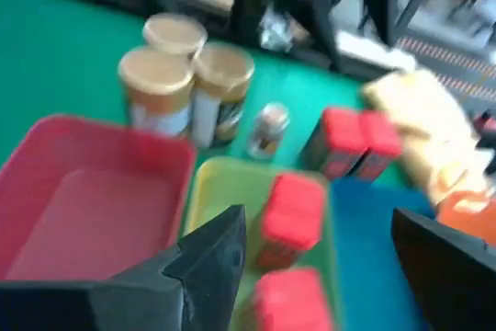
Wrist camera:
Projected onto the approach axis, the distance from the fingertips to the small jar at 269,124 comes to 24.6 centimetres.
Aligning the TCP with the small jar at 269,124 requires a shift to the left.
